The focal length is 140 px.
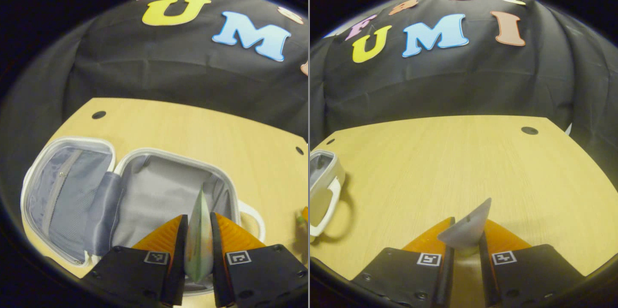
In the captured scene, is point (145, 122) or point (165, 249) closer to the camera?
point (165, 249)

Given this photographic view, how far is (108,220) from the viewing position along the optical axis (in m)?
0.205

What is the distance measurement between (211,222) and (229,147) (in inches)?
15.16

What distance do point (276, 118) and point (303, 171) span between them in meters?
0.472

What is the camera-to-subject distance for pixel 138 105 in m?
0.576

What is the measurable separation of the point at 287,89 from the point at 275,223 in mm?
829

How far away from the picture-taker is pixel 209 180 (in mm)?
269

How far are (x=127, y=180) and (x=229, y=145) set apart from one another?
35.7 cm

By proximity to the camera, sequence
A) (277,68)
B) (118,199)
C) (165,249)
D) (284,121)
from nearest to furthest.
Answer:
(165,249) < (118,199) < (277,68) < (284,121)

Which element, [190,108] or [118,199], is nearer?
[118,199]

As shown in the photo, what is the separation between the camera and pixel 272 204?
24.7cm

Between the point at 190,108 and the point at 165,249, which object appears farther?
the point at 190,108

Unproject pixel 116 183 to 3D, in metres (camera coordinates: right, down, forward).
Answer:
(-0.074, 0.061, 0.245)

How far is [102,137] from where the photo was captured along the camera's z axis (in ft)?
1.429

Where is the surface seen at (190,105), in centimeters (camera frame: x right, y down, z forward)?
(19.8, -32.6, 73.0)

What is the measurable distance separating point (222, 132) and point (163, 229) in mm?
470

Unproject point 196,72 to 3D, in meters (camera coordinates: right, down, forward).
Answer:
(0.186, -0.497, 0.576)

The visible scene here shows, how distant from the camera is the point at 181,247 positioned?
0.245 feet

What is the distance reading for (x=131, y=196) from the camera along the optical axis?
275 millimetres

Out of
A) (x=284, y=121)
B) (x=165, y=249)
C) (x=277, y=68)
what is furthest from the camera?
(x=284, y=121)

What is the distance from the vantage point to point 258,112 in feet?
1.985

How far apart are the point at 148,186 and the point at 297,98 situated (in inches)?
39.32

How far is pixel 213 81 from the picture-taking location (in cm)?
58.2
